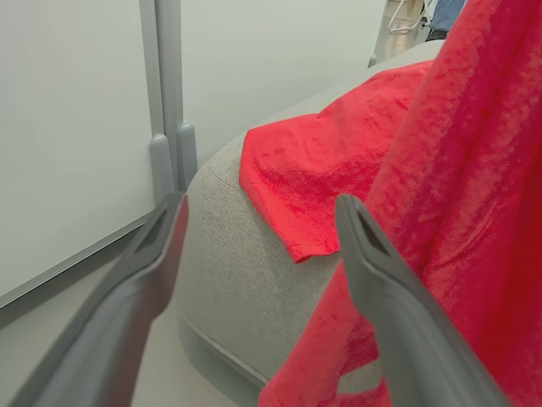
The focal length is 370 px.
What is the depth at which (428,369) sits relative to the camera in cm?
6.4

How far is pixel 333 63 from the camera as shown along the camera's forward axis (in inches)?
44.12

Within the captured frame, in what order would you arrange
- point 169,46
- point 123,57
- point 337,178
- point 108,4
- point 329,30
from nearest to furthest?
1. point 337,178
2. point 108,4
3. point 123,57
4. point 169,46
5. point 329,30

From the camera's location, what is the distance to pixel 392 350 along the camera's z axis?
0.07 m

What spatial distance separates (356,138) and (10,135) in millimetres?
429

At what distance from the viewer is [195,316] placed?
18.37 inches

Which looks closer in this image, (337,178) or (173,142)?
(337,178)

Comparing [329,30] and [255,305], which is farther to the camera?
[329,30]

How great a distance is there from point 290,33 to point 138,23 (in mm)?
440

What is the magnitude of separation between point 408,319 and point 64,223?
61.3 cm

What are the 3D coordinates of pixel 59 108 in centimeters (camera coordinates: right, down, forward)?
(-29.3, -13.2, 48.9)

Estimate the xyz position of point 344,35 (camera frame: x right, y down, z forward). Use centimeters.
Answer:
(22.3, -50.9, 110.5)

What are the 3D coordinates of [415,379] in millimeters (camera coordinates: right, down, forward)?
(25, 30, 65)

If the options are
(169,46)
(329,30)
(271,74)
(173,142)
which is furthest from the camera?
(329,30)

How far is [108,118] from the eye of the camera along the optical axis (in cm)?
56.3

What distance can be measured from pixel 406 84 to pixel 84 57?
424mm

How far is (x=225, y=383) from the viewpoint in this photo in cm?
54.6

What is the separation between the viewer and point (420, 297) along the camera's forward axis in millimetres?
77

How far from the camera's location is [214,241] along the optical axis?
394mm

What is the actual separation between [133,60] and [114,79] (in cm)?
4.4

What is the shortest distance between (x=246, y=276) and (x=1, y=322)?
0.47 meters

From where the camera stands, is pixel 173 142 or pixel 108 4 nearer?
pixel 108 4

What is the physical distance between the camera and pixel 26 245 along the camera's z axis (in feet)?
1.74
